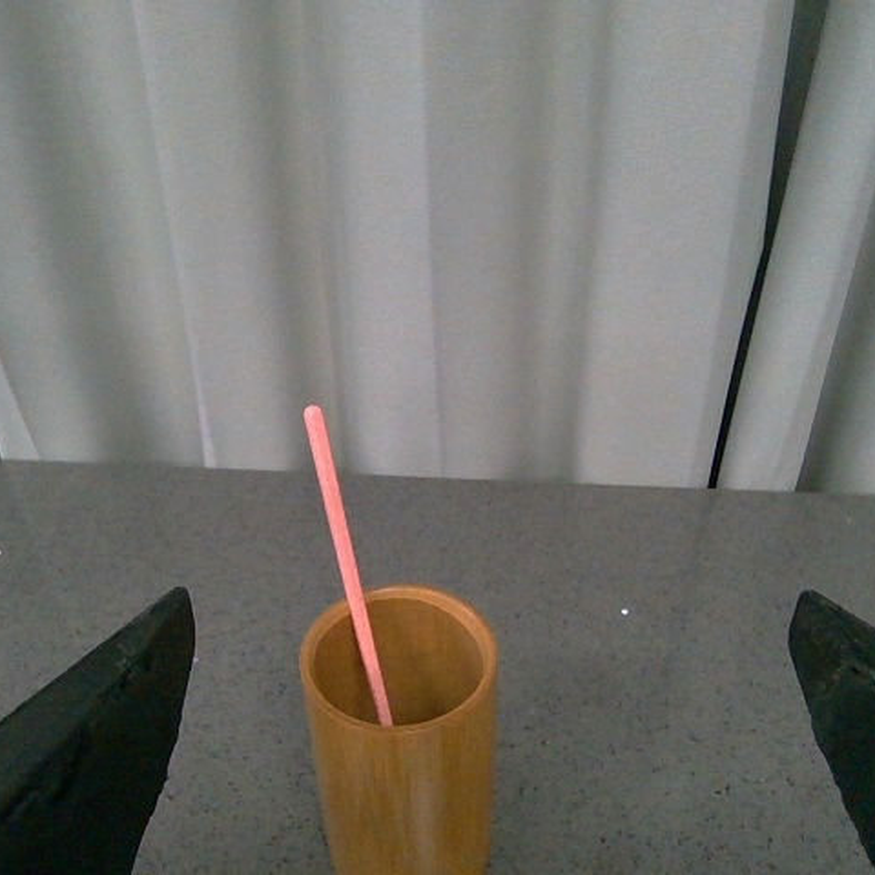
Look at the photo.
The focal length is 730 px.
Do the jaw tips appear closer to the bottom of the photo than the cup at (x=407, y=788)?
No.

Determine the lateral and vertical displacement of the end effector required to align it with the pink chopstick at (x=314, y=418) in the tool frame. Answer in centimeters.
Left 5 centimeters / down 7 centimeters.

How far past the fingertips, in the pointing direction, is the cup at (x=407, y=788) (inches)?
~4 inches.

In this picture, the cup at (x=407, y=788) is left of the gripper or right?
Left.

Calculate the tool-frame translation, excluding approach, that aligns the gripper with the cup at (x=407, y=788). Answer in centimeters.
Left 1 centimeter / down 18 centimeters.

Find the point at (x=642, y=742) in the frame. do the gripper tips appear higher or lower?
In the frame, the gripper tips appear higher than the point at (x=642, y=742).

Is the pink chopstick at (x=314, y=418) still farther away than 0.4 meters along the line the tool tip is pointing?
No.

